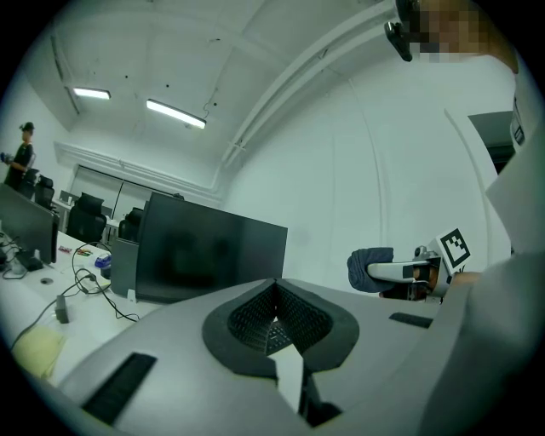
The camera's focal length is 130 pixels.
the point at (312, 257) depth beyond the point at (196, 210):
380 millimetres
the point at (251, 101) depth beyond the point at (256, 266):
1321 millimetres
the point at (229, 187) depth beyond the point at (179, 295):
3058 millimetres
